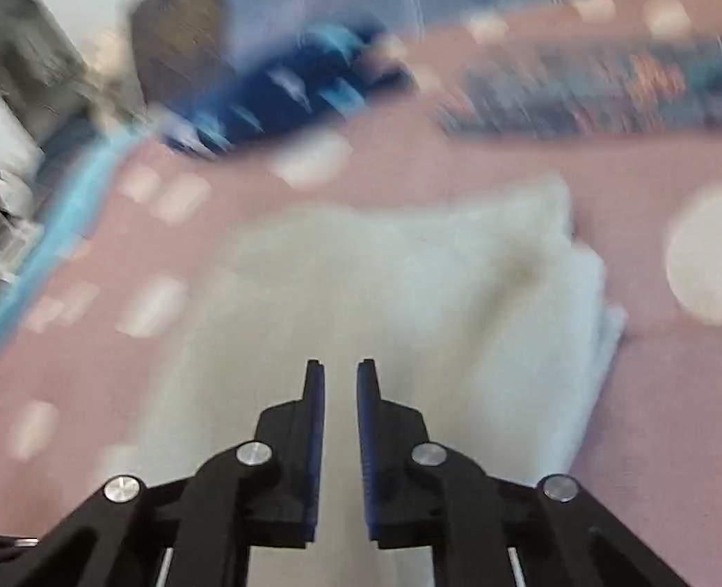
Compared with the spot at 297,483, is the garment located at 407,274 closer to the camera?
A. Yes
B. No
B
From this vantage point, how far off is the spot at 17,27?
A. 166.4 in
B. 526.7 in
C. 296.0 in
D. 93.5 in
D
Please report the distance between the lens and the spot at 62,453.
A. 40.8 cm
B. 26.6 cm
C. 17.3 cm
B
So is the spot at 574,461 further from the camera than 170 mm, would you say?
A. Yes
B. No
B
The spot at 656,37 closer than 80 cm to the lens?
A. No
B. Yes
B
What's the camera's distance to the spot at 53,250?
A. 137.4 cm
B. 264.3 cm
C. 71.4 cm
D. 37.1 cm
C
